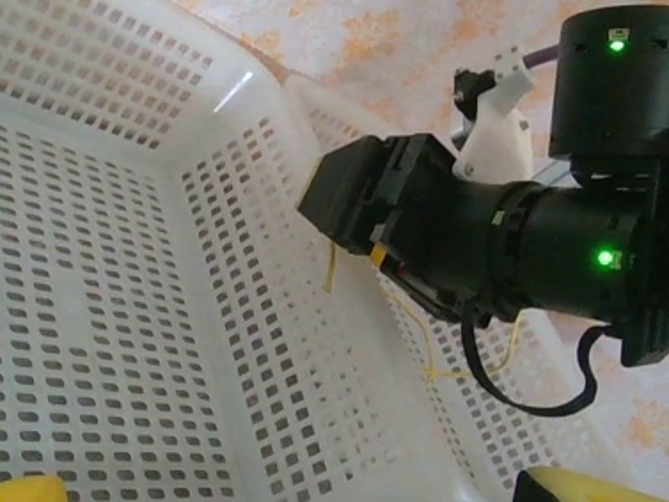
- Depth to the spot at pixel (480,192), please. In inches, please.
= 13
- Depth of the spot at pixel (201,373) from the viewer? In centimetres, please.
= 41
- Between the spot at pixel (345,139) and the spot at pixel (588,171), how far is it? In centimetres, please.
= 31
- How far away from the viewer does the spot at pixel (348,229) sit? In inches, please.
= 14
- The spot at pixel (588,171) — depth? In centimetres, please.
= 30
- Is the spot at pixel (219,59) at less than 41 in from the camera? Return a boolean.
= True
